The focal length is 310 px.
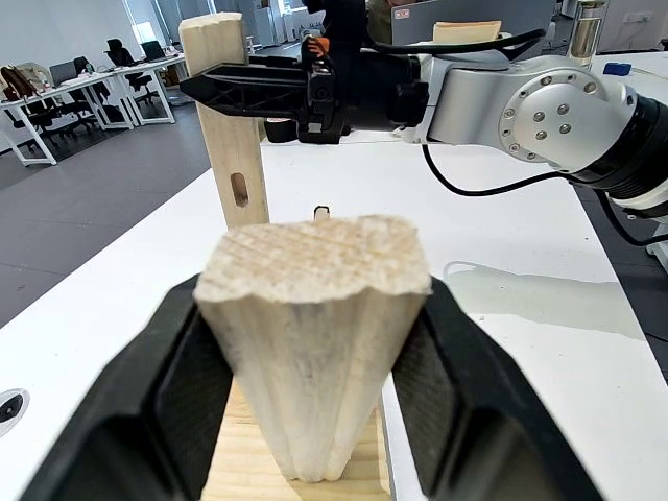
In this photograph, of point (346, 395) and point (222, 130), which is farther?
point (222, 130)

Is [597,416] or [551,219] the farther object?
[551,219]

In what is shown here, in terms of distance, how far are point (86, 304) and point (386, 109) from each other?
0.46 metres

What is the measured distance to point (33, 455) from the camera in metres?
0.27

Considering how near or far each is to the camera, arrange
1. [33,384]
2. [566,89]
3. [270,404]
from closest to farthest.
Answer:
[270,404], [566,89], [33,384]

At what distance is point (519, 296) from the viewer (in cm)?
32.4

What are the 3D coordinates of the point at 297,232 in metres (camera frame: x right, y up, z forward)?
(-0.008, 0.007, 0.073)

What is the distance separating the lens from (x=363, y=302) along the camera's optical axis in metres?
0.06

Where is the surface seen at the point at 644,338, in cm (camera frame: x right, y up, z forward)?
(26.5, -6.4, 26.6)

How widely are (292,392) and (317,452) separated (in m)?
0.05

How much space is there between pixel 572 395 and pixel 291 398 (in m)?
0.26

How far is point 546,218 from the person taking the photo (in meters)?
0.42

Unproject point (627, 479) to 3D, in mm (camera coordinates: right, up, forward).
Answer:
(187, -136, 194)

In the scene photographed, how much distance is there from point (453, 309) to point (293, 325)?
34 millimetres

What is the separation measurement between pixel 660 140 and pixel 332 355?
27.0cm

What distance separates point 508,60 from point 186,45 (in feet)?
0.65

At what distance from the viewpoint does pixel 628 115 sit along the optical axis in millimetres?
198

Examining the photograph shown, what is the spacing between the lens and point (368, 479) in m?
0.15

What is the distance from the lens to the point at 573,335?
27.9cm

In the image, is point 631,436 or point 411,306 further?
point 631,436

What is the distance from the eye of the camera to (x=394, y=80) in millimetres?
194

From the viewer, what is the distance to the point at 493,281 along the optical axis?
347 mm

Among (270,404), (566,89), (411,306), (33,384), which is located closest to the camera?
(411,306)
